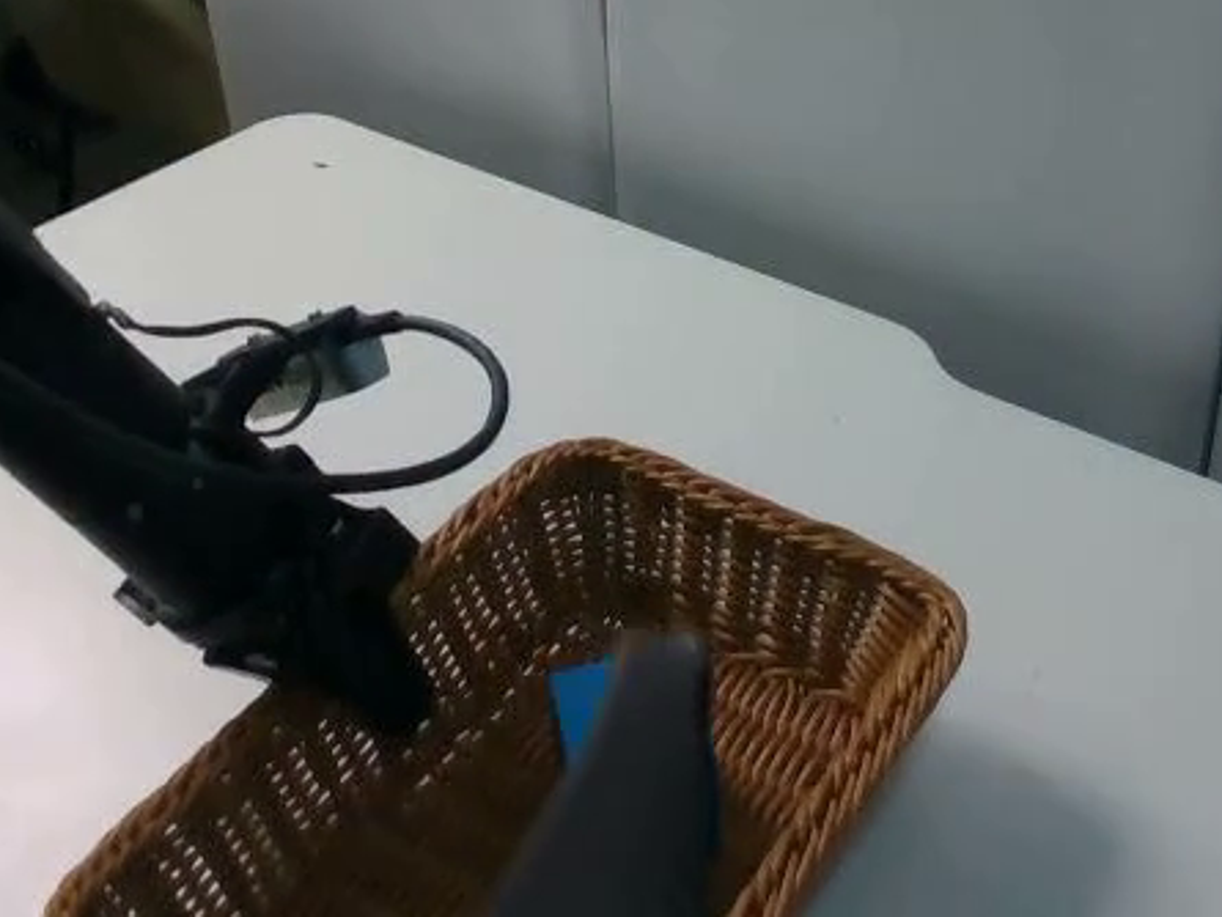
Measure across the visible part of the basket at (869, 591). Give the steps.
Actual size ≈ 15.7 cm
Opposite edges: (505, 470), (505, 857)
Apparent size = 857 − 470 = 387 px
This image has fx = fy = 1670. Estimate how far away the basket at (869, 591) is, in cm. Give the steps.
Depth = focal length × actual size / apparent size = 1670 × 15.7 / 387 = 67.7 cm
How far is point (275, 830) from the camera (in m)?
0.590
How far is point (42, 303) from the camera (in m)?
0.534
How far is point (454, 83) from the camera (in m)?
1.155
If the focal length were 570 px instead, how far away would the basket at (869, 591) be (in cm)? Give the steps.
Depth = focal length × actual size / apparent size = 570 × 15.7 / 387 = 23.1 cm
